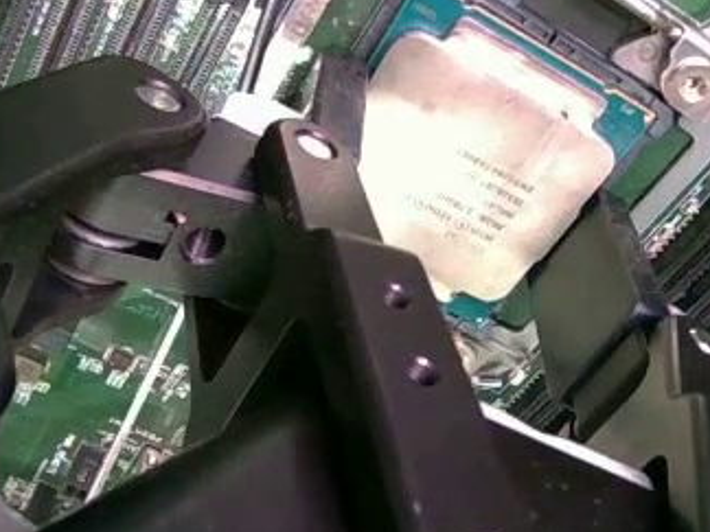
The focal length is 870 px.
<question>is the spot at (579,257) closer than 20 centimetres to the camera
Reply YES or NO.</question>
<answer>YES</answer>
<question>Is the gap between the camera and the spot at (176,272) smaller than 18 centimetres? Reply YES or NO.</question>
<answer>YES</answer>
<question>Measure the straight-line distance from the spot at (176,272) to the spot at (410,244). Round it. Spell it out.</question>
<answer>Six centimetres</answer>
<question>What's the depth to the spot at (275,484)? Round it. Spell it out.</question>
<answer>Seven centimetres</answer>
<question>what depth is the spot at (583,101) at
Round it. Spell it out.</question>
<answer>Fourteen centimetres</answer>
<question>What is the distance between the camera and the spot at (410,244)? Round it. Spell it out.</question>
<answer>Fifteen centimetres</answer>
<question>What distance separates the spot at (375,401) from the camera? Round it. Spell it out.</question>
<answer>Seven centimetres</answer>
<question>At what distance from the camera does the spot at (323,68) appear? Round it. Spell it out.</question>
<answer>Thirteen centimetres</answer>
